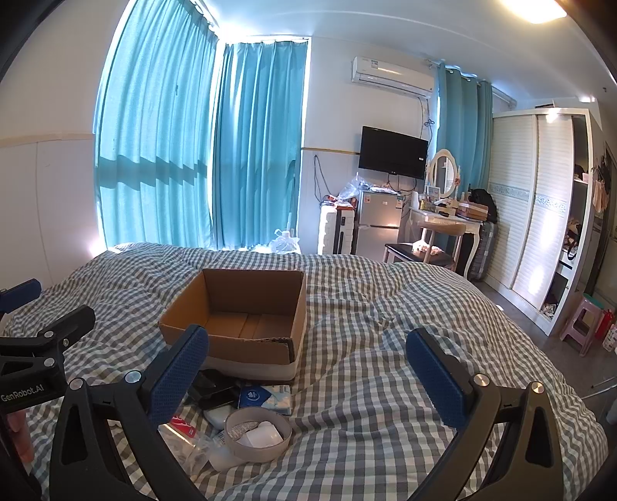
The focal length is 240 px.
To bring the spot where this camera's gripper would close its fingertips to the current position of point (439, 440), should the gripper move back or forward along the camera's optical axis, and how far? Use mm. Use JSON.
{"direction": "forward", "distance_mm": 38}

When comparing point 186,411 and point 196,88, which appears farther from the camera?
point 196,88

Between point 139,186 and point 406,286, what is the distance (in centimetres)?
145.2

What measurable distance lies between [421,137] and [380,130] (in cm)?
50.3

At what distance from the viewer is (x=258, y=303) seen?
0.492 meters

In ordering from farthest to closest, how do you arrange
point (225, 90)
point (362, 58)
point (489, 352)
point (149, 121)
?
point (225, 90) → point (362, 58) → point (149, 121) → point (489, 352)

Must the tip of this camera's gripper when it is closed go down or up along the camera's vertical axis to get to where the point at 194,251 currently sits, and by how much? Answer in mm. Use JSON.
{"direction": "up", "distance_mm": 65}

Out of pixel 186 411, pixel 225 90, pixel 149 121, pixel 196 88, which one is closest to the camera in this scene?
pixel 186 411

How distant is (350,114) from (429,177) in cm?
104.2

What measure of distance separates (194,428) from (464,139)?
309.9 centimetres

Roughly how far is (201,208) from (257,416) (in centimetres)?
218.8

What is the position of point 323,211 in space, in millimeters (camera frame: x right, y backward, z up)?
(138, -2106, 430)

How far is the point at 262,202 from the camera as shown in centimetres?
241.8

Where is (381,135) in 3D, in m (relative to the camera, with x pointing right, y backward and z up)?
(0.718, -2.028, 1.214)

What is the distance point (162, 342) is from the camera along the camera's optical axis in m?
0.375

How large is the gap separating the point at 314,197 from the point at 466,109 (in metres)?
2.149

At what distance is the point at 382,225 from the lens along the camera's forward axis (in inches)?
81.09

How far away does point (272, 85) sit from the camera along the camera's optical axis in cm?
195.7

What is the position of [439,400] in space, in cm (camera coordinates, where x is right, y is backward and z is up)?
(4.9, -6.7, -5.3)

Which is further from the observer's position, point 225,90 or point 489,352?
point 225,90

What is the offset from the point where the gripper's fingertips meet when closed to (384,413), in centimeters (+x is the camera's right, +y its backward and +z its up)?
(8.7, -9.3, -14.2)

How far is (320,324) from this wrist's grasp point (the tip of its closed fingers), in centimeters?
36.3

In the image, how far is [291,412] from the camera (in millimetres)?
280

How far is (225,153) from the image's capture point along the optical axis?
2.176 m

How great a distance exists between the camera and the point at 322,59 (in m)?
1.807

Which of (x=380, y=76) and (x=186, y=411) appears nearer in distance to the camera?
(x=186, y=411)

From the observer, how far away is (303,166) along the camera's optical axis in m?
2.242
